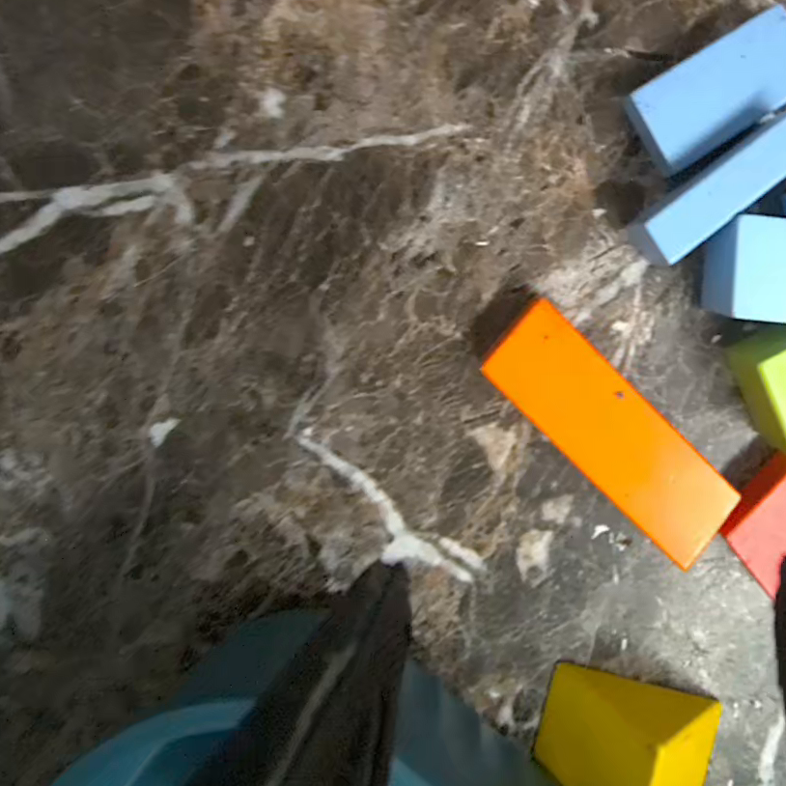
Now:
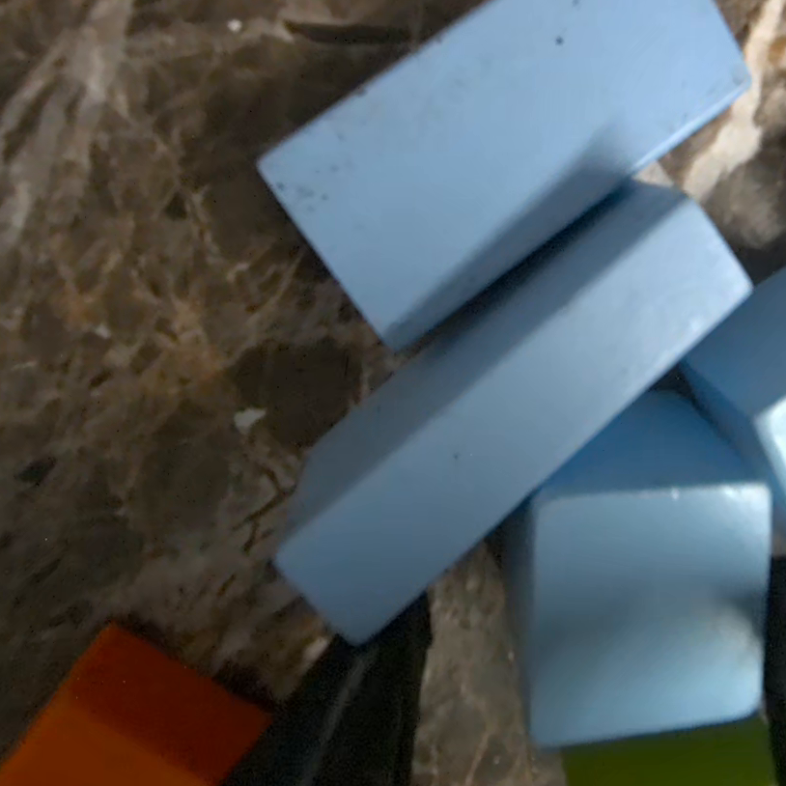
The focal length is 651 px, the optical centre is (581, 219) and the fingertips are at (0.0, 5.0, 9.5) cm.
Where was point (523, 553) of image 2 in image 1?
[729, 244]
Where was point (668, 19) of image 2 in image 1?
out of view
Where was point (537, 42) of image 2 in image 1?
[733, 57]
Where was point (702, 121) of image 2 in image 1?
out of view
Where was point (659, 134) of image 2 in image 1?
[782, 96]
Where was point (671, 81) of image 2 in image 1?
out of view
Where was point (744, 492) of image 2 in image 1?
out of view
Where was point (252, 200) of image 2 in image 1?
[611, 118]
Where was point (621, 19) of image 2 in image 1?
[766, 51]
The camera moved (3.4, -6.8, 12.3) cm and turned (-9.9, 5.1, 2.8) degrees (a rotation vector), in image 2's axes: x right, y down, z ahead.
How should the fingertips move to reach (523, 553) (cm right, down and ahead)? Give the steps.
In image 1: (729, 244)
Lens distortion: small
Corrected for the turn = (729, 244) rotated by (9.9, -5.1, -2.8) degrees = (668, 126)
Disparity in y = 126 - 553 = -427 px
Pixels from centre = 126 - 219 = -93 px
Depth = (focal length * move down - pixels from centre * move ahead) / disparity = (651 * (-6.8) - (-93) * 12.3) / (-427) = (-4426.8 - (-1143.9)) / (-427) = -3282.9 / (-427) = 7.7 cm
Right of the camera ~ -0.7 cm
Down from the camera ~ 3.7 cm
From the fingertips = (right, down, depth) - fingertips = (-0.7, 3.7, 7.7) - (0.0, 5.0, 9.5) = (-0.7, -1.3, -1.8) cm
Between the fingers? no
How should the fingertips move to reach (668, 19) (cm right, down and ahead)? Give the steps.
In image 1: out of view, so can't triangulate
Estimated depth ~ 8.7 cm
Right of the camera ~ 1.2 cm
Down from the camera ~ -2.5 cm
From the fingertips = (right, down, depth) - fingertips = (1.2, -2.5, 8.7) - (0.0, 5.0, 9.5) = (1.2, -7.5, -0.8) cm
Between the fingers? no
